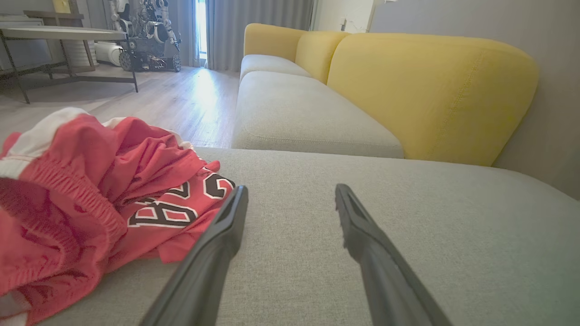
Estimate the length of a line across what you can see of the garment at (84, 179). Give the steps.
Actual size ≈ 13.7 cm
Endpoints: (55, 112), (122, 266)
Size in the image = √((122 − 55)² + (266 − 112)²) = 168 px
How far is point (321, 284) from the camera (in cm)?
22.4
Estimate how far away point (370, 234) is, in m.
0.075
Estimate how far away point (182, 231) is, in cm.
21.2
